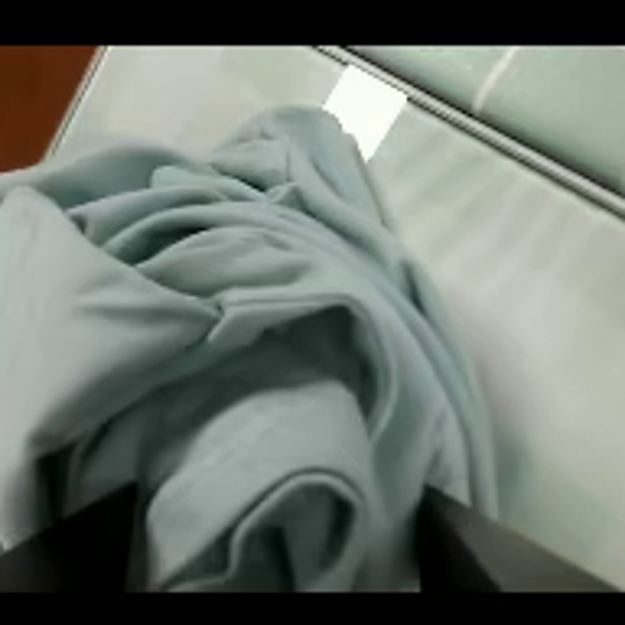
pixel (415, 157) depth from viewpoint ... 24.6 cm
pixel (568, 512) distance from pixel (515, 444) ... 2.3 cm
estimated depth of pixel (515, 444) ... 21.1 cm
